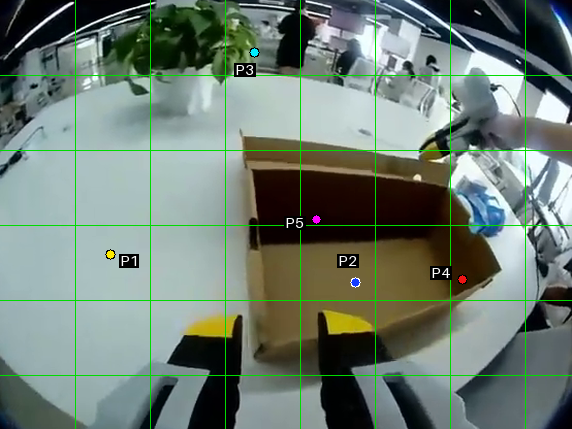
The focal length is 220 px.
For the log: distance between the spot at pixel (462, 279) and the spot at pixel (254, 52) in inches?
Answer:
25.5
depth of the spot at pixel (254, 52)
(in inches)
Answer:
17.6
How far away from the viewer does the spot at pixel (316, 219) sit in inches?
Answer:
10.3
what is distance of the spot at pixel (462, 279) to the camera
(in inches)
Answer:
8.8
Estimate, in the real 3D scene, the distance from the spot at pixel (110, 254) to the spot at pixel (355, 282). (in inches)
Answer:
11.6
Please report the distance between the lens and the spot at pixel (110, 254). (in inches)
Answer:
7.7
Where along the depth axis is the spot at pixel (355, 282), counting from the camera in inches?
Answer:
9.2
